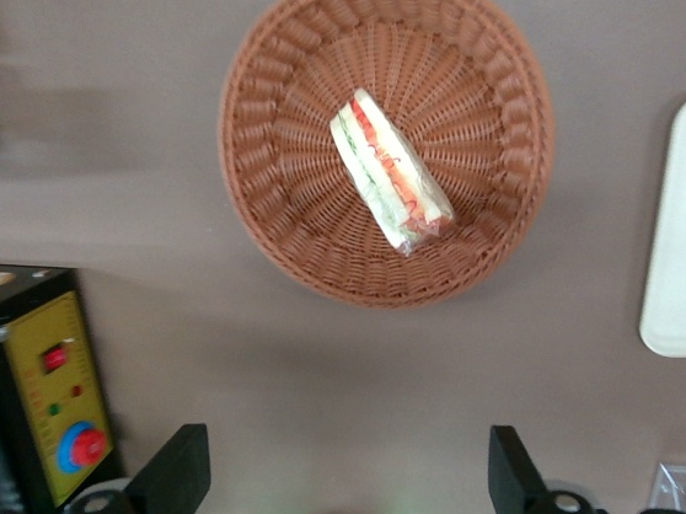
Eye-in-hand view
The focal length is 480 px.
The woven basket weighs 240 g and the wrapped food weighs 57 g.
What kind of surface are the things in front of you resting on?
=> A smooth, plain grey surface
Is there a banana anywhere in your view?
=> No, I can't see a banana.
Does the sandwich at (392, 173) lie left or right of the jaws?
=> right
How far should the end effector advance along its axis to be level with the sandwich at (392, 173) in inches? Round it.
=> 9
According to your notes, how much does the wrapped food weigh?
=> 57 g
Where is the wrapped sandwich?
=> The wrapped sandwich is in the round wicker basket.
